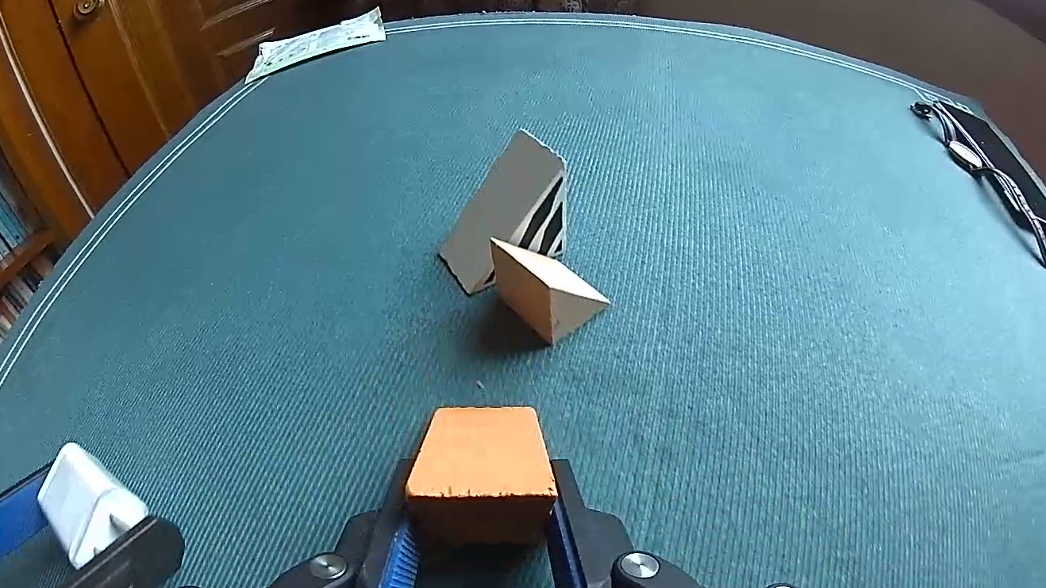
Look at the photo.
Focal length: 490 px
2 centimeters wide hole, the orange wedge at column 482, row 455 pass or not
No
Between the grey wedge at column 506, row 209 and the orange wedge at column 482, row 455, what's the distance? Reply in plain English.
Close to 9.3 centimeters.
Could you estimate how far the grey wedge at column 506, row 209 is from the camera? Reply in plain English.
Maybe 16.6 centimeters.
i need the depth for the tan wedge at column 546, row 293
Reply in plain English.
It's 14.0 centimeters away.
